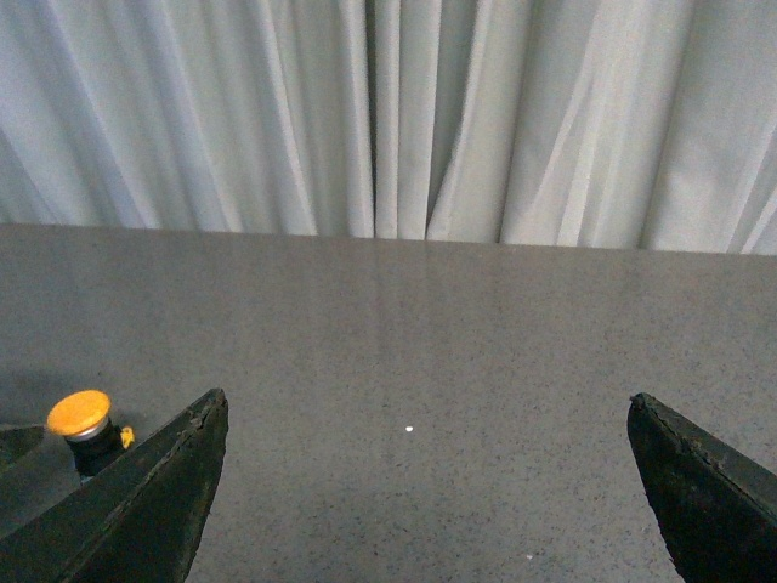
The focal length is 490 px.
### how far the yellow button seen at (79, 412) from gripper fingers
approx 31.8 centimetres

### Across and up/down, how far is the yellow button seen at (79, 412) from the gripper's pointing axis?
left: 21.8 centimetres, then down: 16.1 centimetres

